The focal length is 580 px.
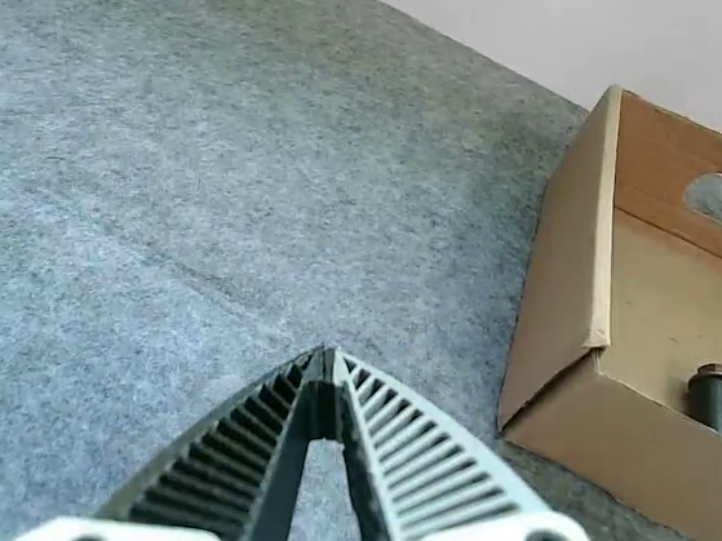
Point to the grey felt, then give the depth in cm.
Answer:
(138, 160), 25.8 cm

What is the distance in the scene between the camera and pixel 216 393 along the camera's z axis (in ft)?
0.650

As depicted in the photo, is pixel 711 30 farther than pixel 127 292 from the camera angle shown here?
Yes

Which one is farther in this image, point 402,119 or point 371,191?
point 402,119

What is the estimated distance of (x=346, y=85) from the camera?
0.340 m

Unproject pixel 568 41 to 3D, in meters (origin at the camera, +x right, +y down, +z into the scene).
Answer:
(0.137, -0.151, 0.389)

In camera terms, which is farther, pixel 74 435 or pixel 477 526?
pixel 74 435

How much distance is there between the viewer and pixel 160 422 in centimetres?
18.6

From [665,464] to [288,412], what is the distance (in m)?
0.146

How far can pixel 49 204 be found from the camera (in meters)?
0.230

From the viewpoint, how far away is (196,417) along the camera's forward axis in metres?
0.190

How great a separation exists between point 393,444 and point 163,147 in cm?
21.5

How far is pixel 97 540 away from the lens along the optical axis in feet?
0.234

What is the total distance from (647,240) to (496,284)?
0.366 feet

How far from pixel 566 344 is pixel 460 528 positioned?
0.129 m

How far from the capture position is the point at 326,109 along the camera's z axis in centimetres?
32.1

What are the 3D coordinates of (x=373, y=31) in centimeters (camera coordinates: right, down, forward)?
(0.8, -15.7, 38.6)

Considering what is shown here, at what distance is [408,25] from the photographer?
405 millimetres
